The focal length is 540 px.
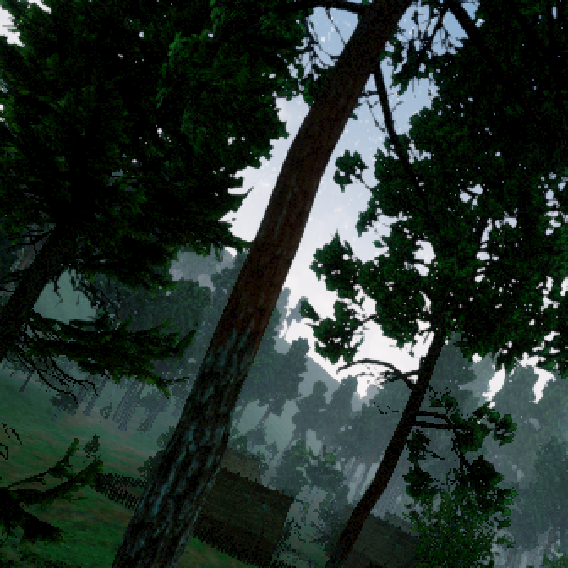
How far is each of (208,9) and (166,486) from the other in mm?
13800

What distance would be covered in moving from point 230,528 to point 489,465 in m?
47.6

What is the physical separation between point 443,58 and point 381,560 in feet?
214

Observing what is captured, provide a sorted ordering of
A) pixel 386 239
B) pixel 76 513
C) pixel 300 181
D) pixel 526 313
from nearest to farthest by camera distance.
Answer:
pixel 300 181
pixel 526 313
pixel 386 239
pixel 76 513

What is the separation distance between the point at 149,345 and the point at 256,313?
10.1m

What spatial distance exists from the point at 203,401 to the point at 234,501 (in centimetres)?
5825

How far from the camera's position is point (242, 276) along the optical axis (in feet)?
32.2

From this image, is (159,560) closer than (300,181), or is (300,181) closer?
(159,560)

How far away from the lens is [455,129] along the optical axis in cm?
1906

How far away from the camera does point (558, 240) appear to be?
51.2 feet

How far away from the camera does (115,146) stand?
14883 mm

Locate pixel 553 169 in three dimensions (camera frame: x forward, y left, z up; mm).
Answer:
(18466, -9417, 3887)

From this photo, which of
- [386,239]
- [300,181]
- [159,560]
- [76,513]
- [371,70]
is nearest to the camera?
[159,560]

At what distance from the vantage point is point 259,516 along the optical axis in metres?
60.9

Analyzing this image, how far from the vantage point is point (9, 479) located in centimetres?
4763

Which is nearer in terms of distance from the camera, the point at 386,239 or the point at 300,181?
the point at 300,181

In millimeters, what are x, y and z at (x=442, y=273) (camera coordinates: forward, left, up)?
(15166, -4563, 259)

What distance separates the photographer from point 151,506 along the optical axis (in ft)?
26.4

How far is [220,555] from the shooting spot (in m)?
47.1

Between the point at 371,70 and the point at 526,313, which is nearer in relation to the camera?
the point at 371,70

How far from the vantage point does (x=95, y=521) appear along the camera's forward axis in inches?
1679

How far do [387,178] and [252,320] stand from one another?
10893 millimetres

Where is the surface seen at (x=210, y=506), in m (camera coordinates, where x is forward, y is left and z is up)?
(60.17, 8.20, -25.54)
